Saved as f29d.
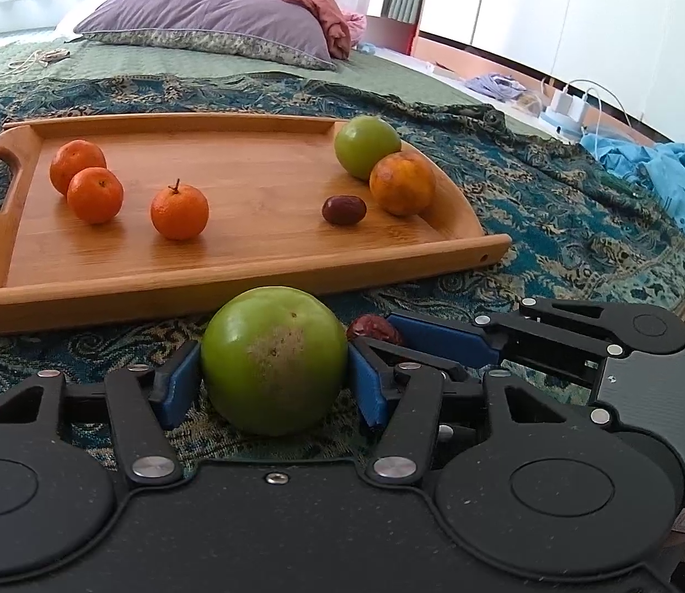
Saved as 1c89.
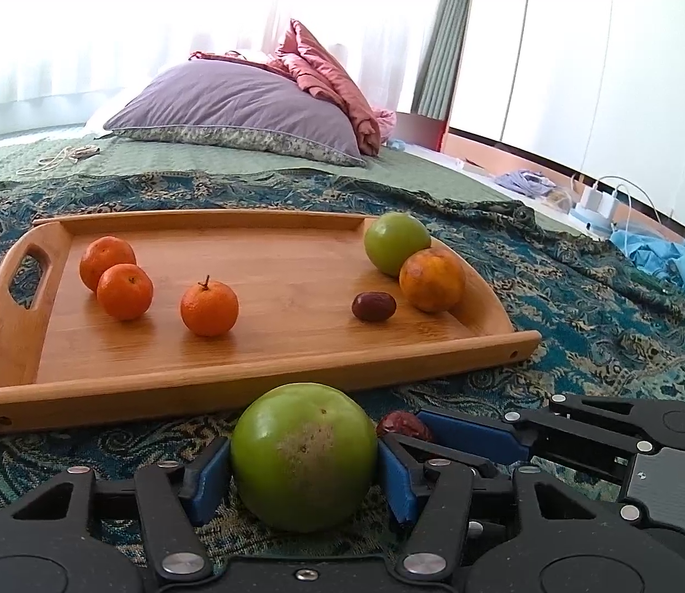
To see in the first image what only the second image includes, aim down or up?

Up

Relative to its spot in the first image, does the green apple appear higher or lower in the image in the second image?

Lower

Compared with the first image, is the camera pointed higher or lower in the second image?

Higher

